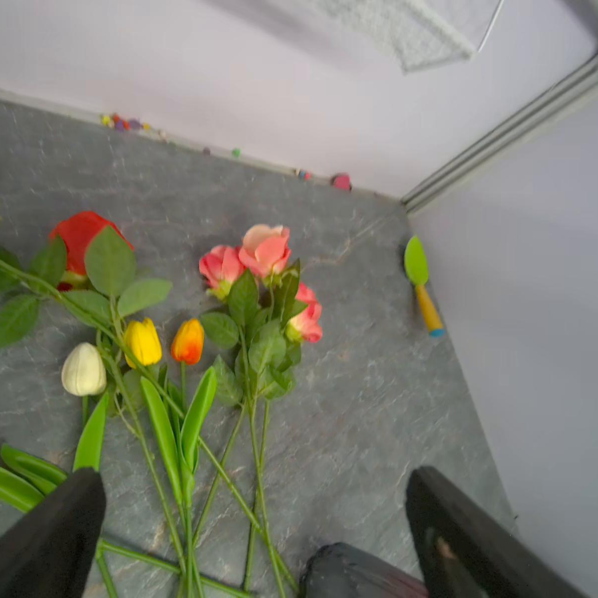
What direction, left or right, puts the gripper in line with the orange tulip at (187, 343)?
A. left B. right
A.

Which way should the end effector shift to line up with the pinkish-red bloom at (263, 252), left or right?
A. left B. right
B.

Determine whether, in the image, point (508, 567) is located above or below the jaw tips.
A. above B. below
B.

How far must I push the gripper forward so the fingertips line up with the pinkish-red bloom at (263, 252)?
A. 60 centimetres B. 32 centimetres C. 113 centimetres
B.

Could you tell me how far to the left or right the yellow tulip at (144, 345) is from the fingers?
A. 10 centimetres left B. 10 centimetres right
A.

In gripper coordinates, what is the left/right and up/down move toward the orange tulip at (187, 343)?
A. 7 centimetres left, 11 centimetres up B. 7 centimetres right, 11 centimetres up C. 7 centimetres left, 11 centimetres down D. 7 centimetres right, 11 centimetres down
C.

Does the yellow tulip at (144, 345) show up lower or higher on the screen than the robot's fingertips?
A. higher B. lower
A.

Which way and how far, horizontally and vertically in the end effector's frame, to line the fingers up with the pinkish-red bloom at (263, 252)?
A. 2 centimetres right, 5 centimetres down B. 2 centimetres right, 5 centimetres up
A.

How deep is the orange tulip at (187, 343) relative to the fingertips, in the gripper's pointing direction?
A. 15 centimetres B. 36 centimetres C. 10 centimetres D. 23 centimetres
D.

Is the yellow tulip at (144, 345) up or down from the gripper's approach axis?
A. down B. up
A.

